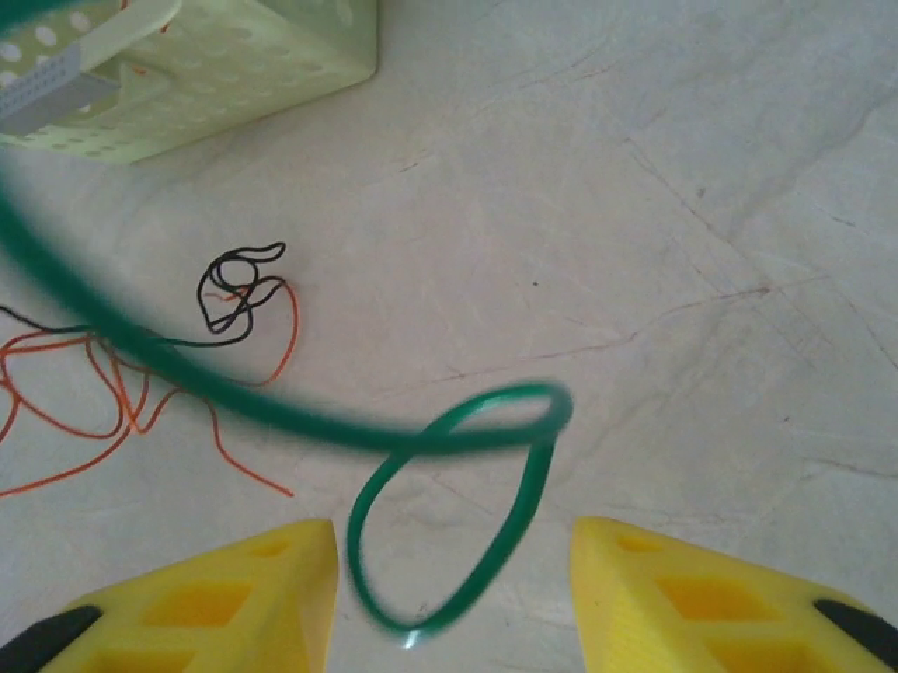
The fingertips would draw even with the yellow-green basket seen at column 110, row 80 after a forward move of 13 centimeters.
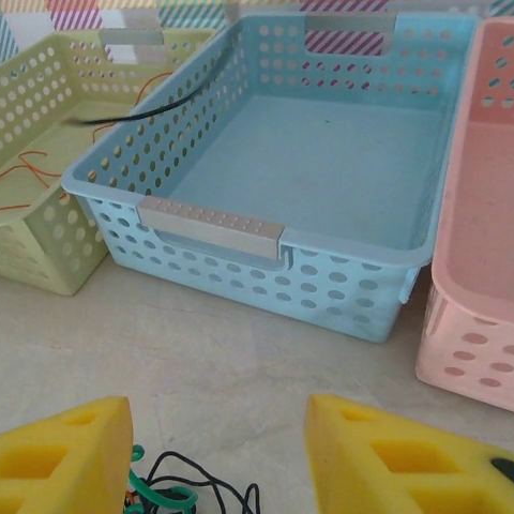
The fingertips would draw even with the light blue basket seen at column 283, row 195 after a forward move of 26 centimeters.
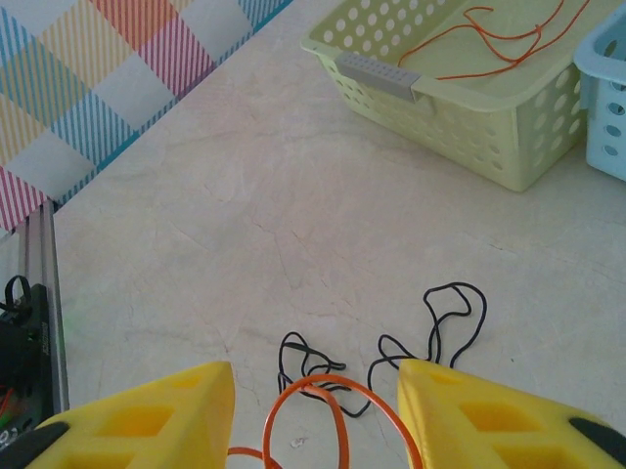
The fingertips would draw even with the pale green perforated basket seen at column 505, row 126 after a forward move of 13 centimeters.
